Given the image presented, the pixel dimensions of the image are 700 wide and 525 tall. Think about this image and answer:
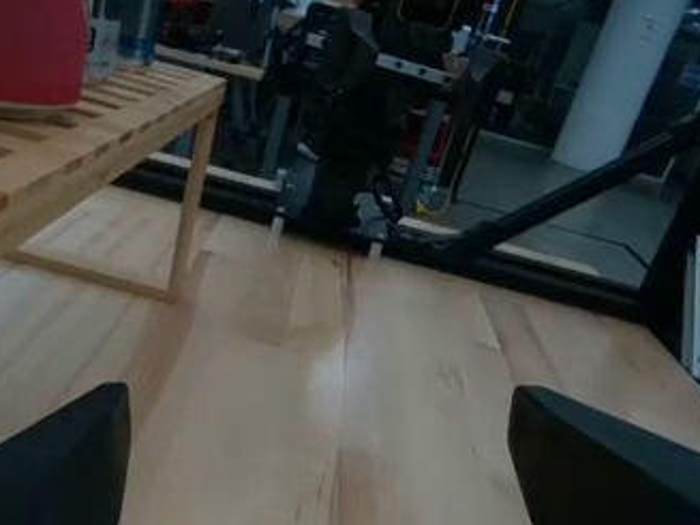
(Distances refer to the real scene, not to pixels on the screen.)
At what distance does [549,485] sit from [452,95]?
1.647 ft

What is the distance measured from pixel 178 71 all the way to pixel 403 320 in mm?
288

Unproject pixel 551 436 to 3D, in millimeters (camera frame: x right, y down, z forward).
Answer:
(27, 24, 97)

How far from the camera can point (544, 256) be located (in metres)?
0.860

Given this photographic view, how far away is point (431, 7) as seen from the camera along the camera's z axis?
1.883ft

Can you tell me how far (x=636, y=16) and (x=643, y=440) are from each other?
5.000 metres

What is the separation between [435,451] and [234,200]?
16.43 inches

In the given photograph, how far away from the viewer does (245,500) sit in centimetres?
33.9

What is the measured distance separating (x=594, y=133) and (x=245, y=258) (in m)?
4.472

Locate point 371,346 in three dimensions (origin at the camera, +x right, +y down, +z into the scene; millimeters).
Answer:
(15, 66, 547)

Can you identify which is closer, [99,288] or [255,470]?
[255,470]

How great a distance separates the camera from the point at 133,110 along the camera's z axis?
310 mm

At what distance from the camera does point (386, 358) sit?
1.753 ft

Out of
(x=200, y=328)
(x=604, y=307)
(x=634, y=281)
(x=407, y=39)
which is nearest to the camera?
(x=200, y=328)

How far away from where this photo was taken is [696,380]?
0.683 metres

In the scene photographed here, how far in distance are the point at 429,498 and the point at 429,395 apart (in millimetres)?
117

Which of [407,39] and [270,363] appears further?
[407,39]

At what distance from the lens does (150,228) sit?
64.3cm

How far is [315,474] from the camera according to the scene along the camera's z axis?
14.86 inches

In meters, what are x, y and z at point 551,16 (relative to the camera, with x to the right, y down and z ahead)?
(1.236, -1.531, 4.588)

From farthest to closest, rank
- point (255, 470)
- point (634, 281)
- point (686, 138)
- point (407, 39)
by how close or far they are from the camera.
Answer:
point (634, 281), point (686, 138), point (407, 39), point (255, 470)

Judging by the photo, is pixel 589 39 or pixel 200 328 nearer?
pixel 200 328

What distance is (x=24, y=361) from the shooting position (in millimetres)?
390
